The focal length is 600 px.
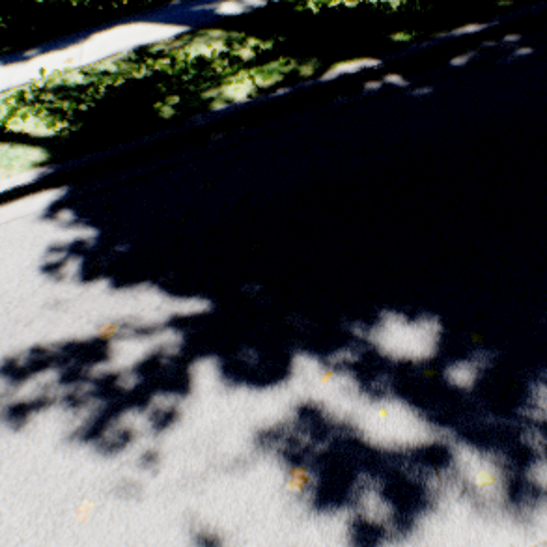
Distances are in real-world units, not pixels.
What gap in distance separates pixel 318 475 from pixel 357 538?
40 cm

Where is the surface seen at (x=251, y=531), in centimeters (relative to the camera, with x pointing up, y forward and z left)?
(-131, 325, 7)

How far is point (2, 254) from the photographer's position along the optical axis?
18.6ft

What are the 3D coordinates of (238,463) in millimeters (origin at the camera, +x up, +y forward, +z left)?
(-1051, 3527, 150)

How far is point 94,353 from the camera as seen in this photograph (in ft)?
14.8

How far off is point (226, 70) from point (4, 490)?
4313mm

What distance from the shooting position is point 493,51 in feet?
17.5

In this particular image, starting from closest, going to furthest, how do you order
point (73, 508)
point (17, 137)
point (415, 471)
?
point (415, 471) < point (73, 508) < point (17, 137)

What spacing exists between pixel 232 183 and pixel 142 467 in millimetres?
2456

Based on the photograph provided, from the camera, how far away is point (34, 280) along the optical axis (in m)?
5.28

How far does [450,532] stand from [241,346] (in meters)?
1.78

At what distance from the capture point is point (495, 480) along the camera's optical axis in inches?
114

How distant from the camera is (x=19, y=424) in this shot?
4315 mm

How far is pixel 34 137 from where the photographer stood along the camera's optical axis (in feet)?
22.0

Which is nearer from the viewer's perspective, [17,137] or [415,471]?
[415,471]

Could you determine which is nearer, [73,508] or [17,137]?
[73,508]

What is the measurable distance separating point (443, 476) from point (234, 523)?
1115 millimetres

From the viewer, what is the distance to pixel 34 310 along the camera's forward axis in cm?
503

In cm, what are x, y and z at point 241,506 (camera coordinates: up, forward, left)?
(-122, 335, 12)

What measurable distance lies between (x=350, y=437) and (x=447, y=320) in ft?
3.02

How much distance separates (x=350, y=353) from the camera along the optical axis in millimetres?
3714

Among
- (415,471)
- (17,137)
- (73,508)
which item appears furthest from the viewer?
(17,137)
